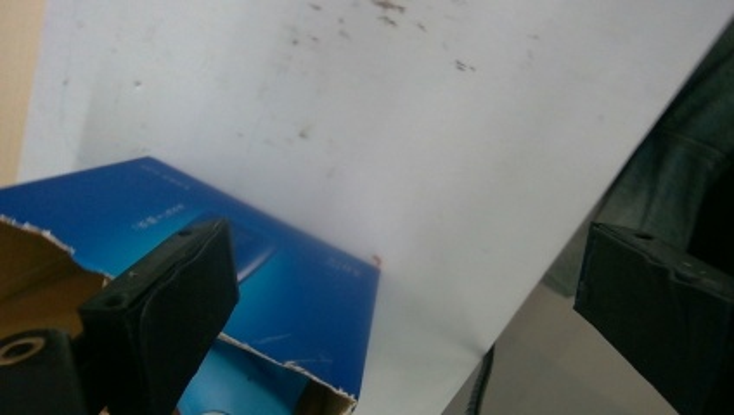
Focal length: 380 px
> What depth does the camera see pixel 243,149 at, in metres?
~0.342 metres
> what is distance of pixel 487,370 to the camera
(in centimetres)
~38.5 centimetres
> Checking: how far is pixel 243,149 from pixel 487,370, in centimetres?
~32.6 centimetres
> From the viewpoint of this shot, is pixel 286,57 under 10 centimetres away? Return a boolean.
false
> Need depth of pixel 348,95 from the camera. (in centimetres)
~31.9 centimetres
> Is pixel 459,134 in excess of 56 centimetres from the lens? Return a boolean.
false
